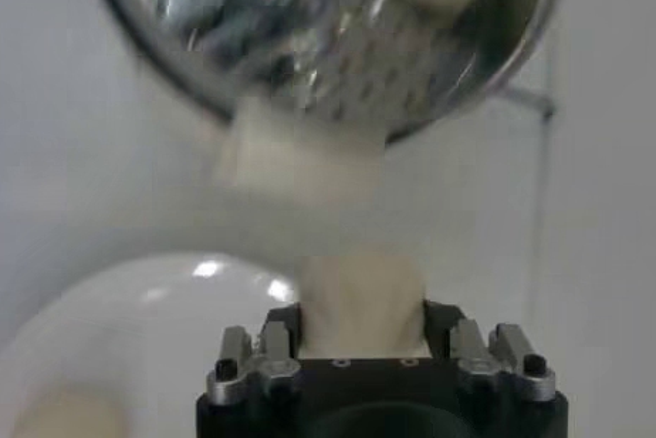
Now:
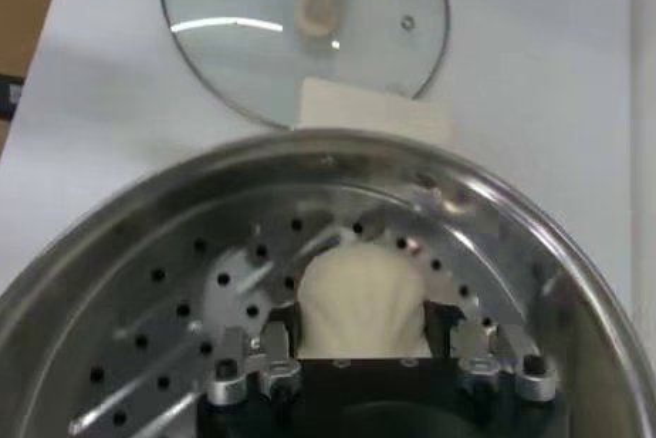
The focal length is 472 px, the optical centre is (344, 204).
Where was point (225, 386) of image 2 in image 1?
on the gripper
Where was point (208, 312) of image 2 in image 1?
out of view
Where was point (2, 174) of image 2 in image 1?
out of view
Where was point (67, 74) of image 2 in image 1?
out of view
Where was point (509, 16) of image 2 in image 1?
out of view
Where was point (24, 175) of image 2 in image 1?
out of view
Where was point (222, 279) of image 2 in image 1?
out of view
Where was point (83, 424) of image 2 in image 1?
out of view
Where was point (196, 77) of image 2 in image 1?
out of view
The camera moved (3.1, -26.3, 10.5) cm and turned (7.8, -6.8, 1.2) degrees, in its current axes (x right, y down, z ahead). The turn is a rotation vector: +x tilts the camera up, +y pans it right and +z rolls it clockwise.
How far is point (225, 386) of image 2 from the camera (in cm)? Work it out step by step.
In image 1: it moves with the camera, so can't triangulate
Depth: about 14.5 cm
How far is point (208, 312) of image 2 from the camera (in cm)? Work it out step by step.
In image 1: out of view, so can't triangulate
Depth: about 24.1 cm
